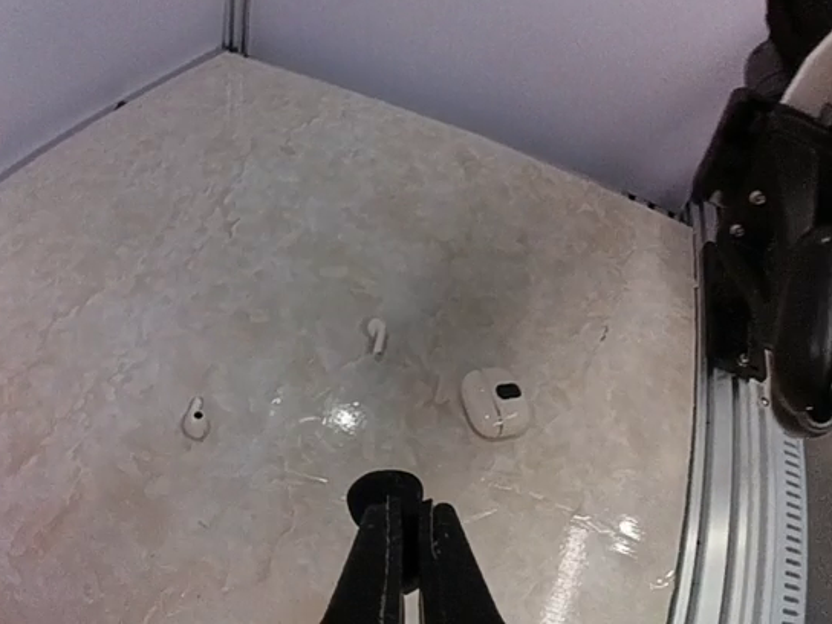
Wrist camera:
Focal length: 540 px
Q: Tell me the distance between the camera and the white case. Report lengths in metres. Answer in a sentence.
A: It's about 0.357 m away.
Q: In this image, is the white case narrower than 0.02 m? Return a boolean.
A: False
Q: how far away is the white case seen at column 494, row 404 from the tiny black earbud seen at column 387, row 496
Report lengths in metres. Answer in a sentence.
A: That's roughly 0.276 m.
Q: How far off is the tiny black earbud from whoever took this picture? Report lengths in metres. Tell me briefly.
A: About 0.095 m.
